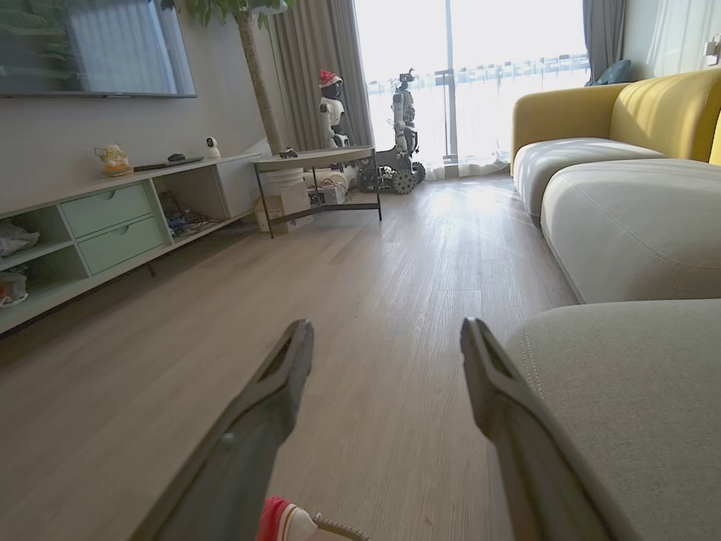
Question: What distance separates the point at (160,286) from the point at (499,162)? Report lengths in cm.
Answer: 302.0 cm

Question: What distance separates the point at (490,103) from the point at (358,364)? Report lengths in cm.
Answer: 330.6 cm

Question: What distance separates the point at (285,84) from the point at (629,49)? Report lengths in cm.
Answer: 290.7 cm

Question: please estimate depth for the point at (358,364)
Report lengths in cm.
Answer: 100.5 cm

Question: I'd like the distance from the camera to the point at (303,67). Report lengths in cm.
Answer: 343.2 cm

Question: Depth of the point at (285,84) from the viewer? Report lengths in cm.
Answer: 349.8 cm

